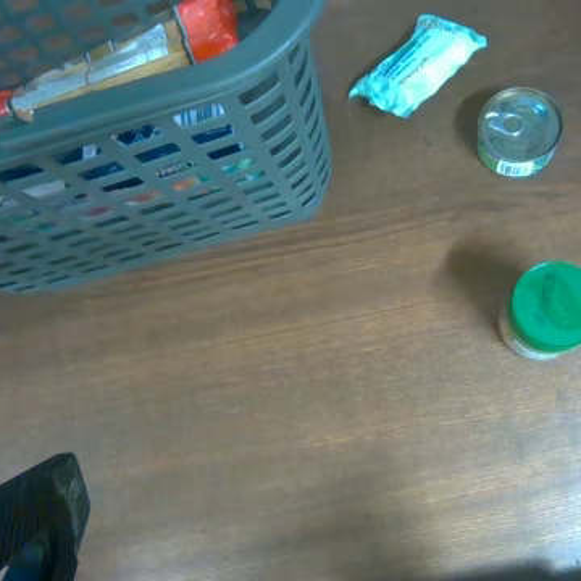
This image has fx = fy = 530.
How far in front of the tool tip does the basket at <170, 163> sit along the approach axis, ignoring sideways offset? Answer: about 244mm
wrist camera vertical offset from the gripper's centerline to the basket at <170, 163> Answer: 9mm up
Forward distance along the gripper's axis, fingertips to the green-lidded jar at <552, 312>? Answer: about 271mm
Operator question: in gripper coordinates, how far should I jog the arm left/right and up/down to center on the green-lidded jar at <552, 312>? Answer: 142mm to the right, 103mm down
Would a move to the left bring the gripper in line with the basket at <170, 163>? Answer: yes
